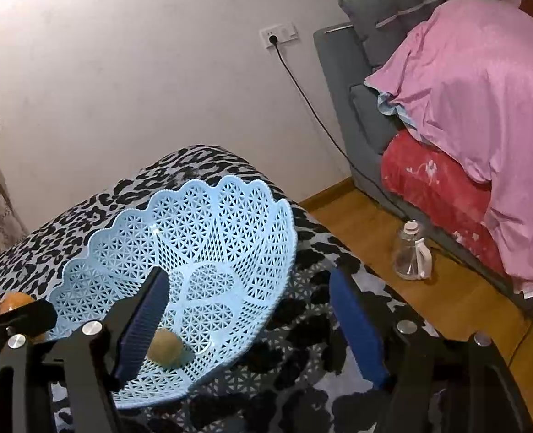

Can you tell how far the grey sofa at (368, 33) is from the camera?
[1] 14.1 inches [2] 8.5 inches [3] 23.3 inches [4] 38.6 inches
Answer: 4
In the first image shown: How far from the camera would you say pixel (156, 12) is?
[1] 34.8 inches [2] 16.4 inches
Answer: 1
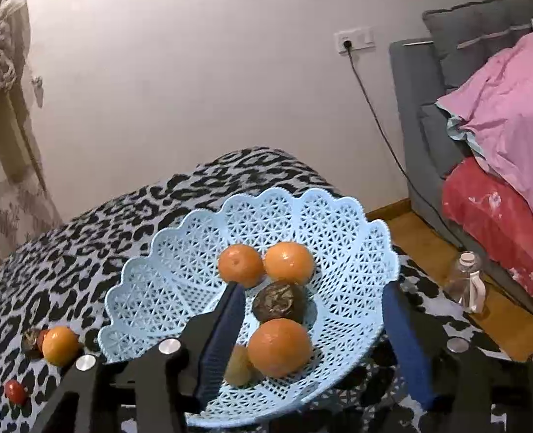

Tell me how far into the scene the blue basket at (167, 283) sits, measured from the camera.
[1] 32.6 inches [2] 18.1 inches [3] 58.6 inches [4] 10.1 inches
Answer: 4
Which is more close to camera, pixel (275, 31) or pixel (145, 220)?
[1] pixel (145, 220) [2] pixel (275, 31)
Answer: 1
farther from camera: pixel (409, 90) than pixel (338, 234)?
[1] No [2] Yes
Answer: 2
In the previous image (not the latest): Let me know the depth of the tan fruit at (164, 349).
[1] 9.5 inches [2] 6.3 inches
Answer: 2
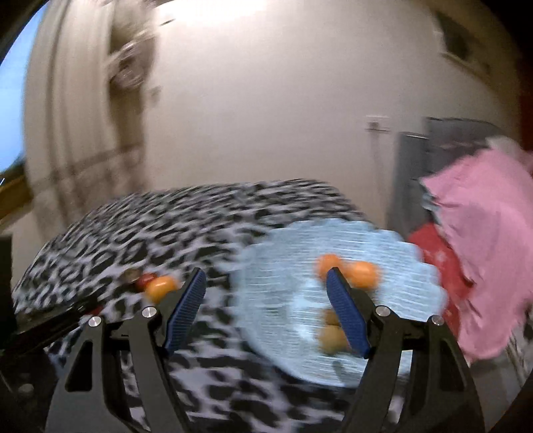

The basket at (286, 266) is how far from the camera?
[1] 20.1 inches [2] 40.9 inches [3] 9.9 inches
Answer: 3
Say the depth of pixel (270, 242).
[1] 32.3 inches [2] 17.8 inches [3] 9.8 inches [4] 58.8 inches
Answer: 3
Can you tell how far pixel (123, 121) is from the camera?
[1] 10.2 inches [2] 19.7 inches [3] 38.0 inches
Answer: 3
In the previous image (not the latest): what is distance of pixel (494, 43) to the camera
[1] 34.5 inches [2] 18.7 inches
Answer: 1
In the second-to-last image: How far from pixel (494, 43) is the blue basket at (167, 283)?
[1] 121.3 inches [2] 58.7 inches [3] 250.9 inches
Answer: 2
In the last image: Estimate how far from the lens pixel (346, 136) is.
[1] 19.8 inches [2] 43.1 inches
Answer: 2
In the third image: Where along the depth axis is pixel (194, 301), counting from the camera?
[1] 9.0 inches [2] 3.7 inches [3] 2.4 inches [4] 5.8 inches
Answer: 2
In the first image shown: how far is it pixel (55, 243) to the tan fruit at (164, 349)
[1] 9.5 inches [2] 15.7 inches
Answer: 2
